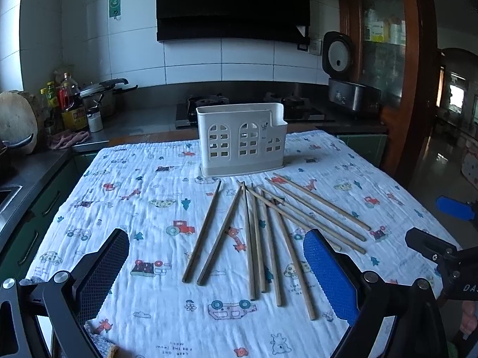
Locate the white cartoon-print cloth and estimate the distance from the camera (centimeters).
Answer:
x=151, y=312, 20.6 cm
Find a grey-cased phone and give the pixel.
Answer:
grey-cased phone not visible
